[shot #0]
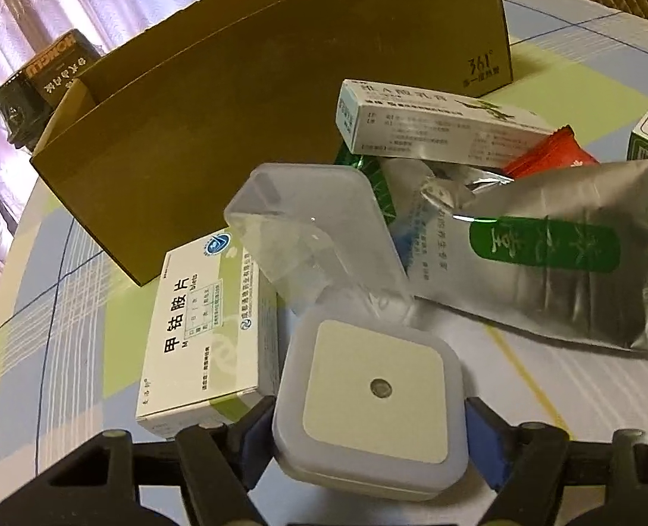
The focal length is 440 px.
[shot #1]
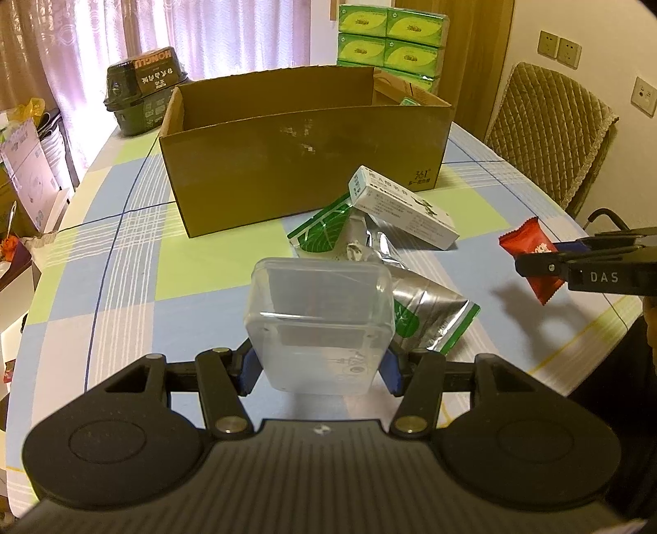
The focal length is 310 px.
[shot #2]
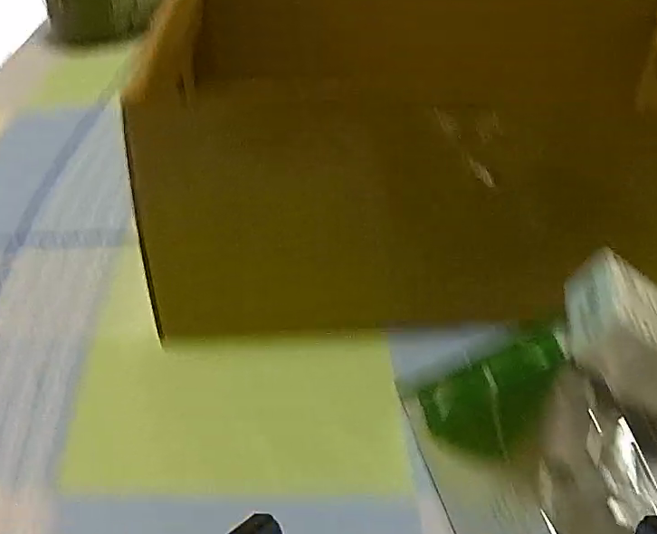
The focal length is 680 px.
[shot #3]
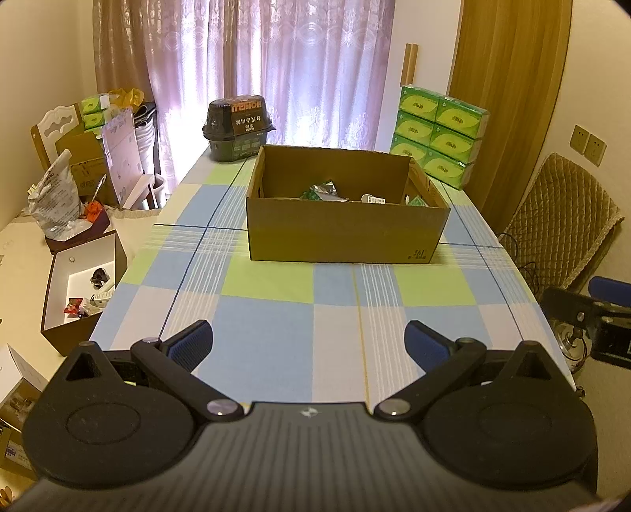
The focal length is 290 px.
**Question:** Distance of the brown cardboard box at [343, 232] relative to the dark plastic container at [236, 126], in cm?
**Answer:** 55.6 centimetres.

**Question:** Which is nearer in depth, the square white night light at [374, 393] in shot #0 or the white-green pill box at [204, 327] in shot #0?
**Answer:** The square white night light.

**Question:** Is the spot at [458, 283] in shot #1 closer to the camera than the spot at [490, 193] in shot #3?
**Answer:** Yes.

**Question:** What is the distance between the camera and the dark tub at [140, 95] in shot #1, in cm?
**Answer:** 52.9 centimetres.

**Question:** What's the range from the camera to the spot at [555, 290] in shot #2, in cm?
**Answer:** 34.6 centimetres.

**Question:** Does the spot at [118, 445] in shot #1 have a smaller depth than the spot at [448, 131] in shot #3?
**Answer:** Yes.

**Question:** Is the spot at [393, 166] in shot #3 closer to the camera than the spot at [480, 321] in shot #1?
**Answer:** No.

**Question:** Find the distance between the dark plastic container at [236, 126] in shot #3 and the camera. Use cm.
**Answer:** 83.3 centimetres.

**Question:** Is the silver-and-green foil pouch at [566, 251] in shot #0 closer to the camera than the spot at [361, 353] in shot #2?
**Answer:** Yes.

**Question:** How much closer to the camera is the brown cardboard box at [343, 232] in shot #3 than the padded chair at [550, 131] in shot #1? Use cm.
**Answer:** 24.3 centimetres.

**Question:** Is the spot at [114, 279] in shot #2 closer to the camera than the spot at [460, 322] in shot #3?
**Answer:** Yes.

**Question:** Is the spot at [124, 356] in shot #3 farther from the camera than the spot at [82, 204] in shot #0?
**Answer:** No.

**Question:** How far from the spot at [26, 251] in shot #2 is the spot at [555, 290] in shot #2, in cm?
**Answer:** 33.9 centimetres.

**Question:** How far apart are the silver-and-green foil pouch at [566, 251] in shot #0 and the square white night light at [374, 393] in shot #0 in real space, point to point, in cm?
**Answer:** 10.6 centimetres.

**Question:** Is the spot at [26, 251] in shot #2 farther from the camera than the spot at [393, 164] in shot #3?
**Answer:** No.

